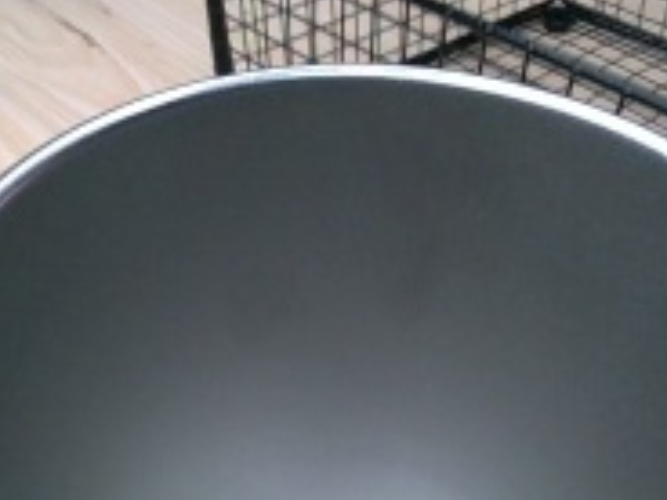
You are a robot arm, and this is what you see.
Along the camera's viewing axis, the surface at (309, 190) is 10.2 cm out.
Given the surface at (346, 494) and the surface at (172, 56), the farther one from the lens is the surface at (172, 56).
The scene depth at the surface at (143, 9) is 44.0 cm.
The estimated depth of the surface at (96, 103) from the camera is 36.5 cm.
The depth of the surface at (52, 23) is 43.0 cm.
The estimated depth of the surface at (320, 483) from the camera is 12.9 cm.
